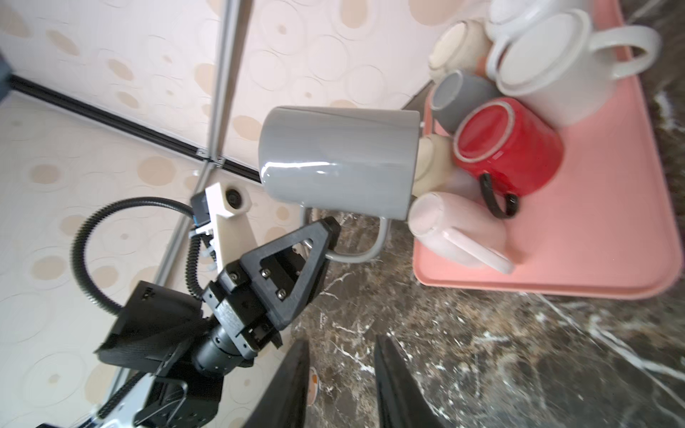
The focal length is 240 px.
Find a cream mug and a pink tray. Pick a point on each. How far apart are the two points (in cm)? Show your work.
Cream mug: pixel (562, 69), depth ≈ 22.5 cm
Pink tray: pixel (593, 235), depth ≈ 22.8 cm
Gap in the image plane ≈ 15.1 cm
Depth gap = 22.8 − 22.5 = 0.3 cm
Distance = √(gap in the image plane² + depth gap²) = √(15.1² + 0.3²) = 15.1 cm
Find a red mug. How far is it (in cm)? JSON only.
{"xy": [507, 147], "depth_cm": 24.4}
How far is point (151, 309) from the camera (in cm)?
21.2
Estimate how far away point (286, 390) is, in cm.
6.6
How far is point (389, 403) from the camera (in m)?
0.068
